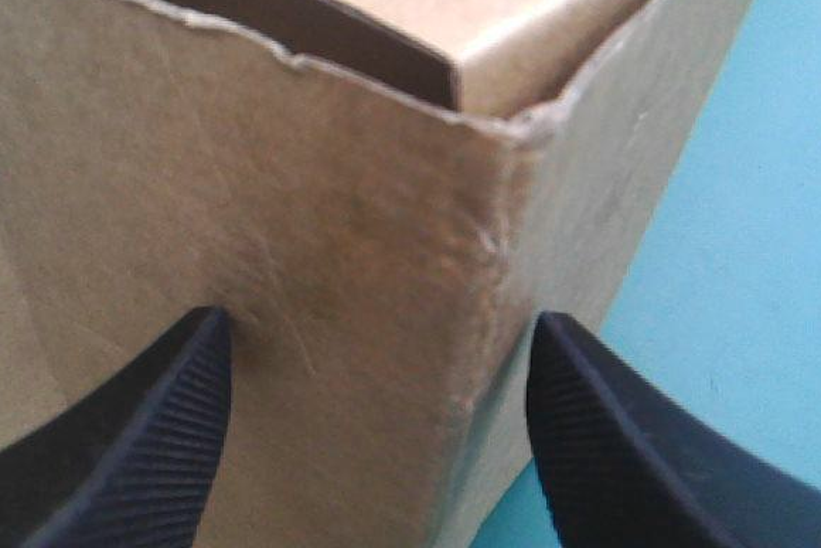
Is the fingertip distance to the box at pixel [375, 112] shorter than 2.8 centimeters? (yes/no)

No.

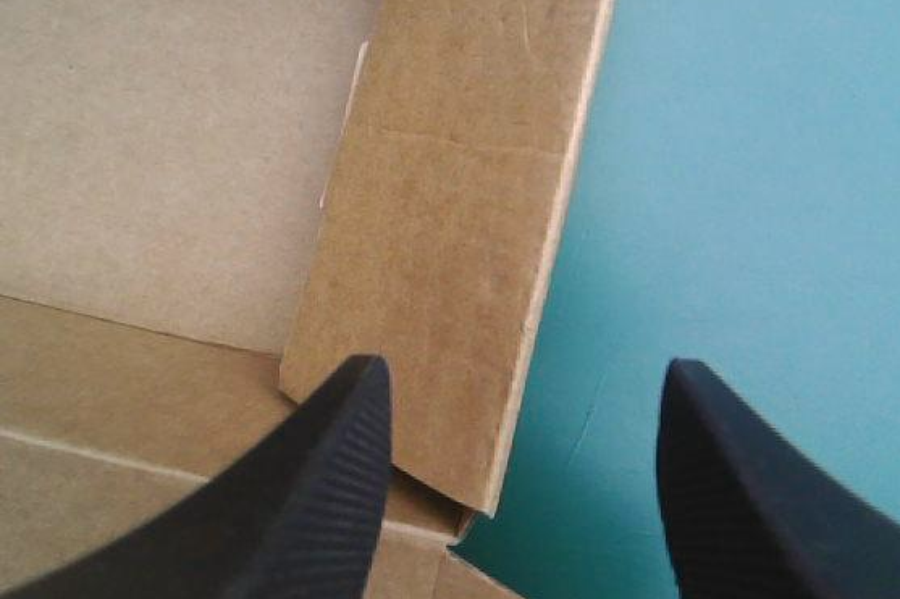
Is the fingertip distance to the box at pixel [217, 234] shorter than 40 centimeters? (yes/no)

Yes.

